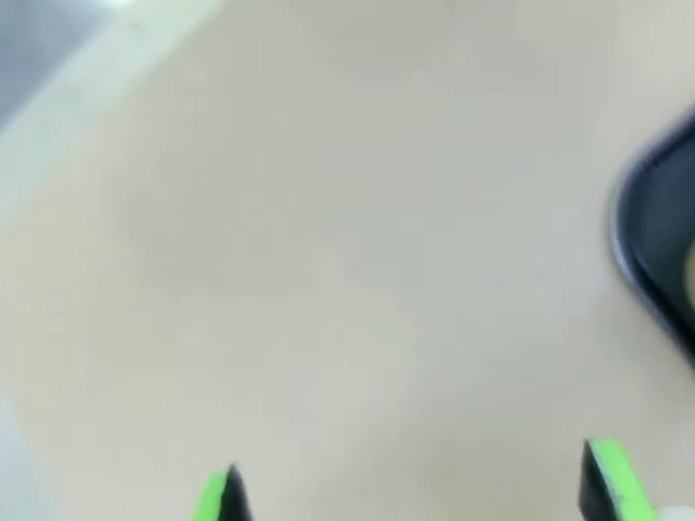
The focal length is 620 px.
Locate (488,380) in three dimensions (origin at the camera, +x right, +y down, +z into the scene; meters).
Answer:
(0.080, 0.069, 0.347)

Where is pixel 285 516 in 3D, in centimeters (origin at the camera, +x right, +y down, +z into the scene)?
(-4.1, 16.5, 37.7)

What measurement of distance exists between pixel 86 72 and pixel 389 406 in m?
1.613

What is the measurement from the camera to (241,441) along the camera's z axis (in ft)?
1.288

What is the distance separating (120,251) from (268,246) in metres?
0.124

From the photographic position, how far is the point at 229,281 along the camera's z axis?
0.407 metres

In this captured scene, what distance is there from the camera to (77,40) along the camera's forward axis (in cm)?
165.3

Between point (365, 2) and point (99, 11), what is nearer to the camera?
point (365, 2)

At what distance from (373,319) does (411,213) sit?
0.067 meters

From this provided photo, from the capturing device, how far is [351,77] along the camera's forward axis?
1.298 ft

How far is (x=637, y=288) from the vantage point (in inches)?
12.61

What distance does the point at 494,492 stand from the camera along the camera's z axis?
33.8 cm

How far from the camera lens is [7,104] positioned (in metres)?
1.721

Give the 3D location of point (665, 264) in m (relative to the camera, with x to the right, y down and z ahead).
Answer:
(0.178, 0.003, 0.318)

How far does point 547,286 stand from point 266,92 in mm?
226

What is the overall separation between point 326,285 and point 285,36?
178mm

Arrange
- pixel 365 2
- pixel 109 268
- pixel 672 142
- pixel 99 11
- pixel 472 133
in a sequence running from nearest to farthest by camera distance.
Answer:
pixel 672 142 < pixel 472 133 < pixel 365 2 < pixel 109 268 < pixel 99 11

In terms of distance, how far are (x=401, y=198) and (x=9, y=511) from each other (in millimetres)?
1780

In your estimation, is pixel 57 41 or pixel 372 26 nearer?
pixel 372 26

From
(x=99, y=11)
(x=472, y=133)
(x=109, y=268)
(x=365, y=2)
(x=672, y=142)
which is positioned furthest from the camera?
(x=99, y=11)

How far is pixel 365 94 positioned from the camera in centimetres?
39.1

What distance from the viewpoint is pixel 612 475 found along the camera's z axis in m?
0.114

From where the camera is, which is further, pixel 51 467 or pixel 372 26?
pixel 51 467
